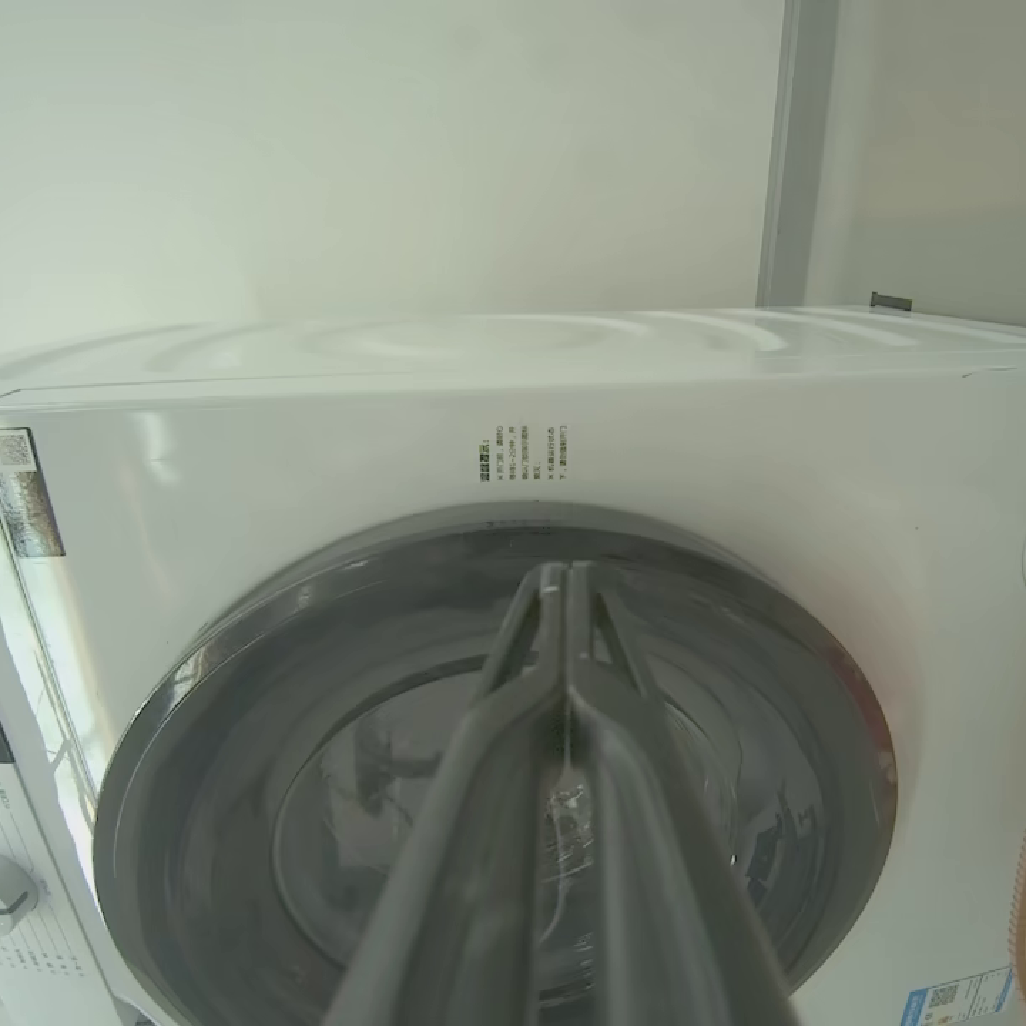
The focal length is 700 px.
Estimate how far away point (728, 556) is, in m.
0.389
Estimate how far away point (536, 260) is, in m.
0.885
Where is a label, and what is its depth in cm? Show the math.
Pixel: (522, 453)
Edge pixels: (478, 452), (570, 452)
Size in pixels = 570 - 478 = 92 px
True size ≈ 4.8 cm
Depth = focal length · true size / size in pixels = 700 · 4.8 / 92 = 36.5 cm
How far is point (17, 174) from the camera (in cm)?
75.0
